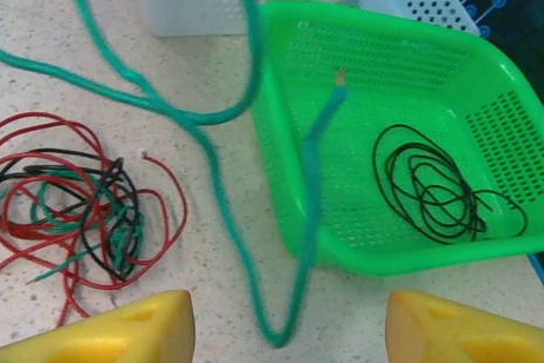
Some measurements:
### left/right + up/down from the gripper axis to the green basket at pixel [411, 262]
right 90 millimeters and down 152 millimeters

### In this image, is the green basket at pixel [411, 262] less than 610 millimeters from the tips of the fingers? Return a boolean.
true

